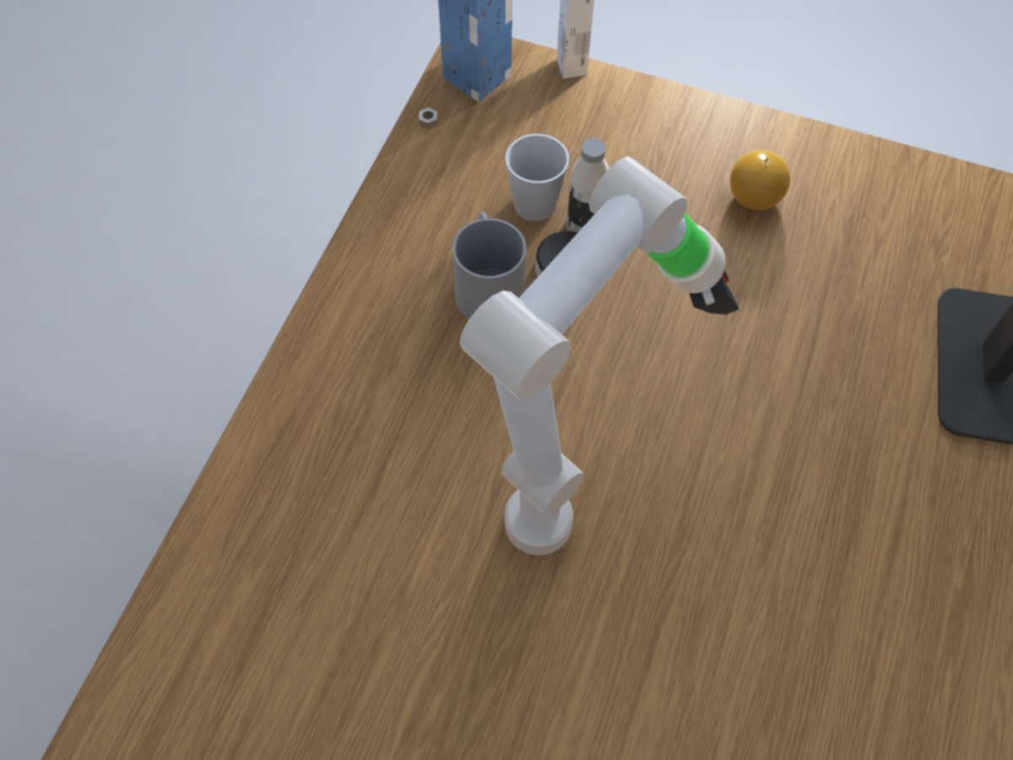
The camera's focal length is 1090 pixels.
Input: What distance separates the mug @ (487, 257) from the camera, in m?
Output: 1.45
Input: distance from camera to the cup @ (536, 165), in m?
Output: 1.50
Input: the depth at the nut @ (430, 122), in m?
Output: 1.58
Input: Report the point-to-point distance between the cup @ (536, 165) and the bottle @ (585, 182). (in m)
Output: 0.13
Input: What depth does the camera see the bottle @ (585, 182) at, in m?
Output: 1.39
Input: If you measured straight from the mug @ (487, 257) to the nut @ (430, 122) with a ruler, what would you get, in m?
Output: 0.27
